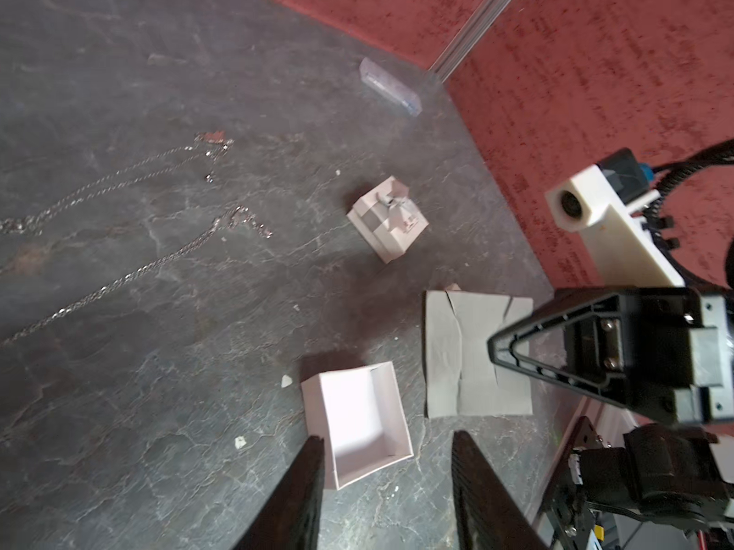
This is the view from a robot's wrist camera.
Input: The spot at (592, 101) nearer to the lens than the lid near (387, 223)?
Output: no
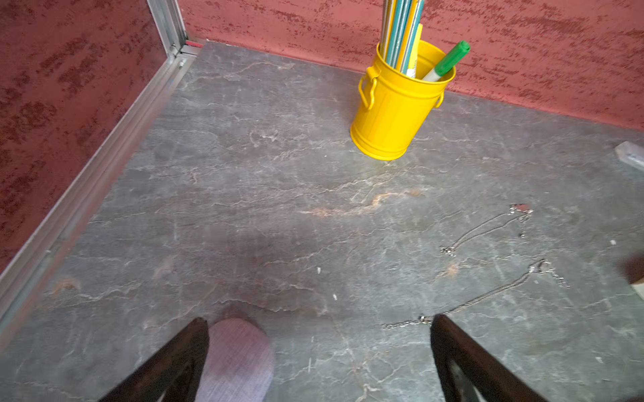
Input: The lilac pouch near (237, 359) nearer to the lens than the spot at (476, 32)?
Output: yes
